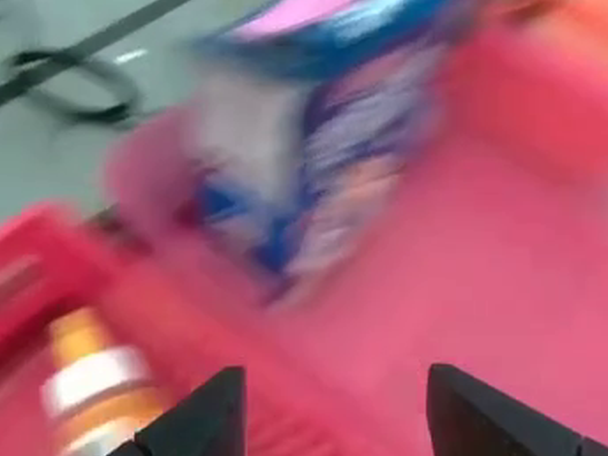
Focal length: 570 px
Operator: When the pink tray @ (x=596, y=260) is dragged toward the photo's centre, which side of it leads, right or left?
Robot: left
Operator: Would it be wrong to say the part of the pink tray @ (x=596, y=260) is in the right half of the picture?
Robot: no
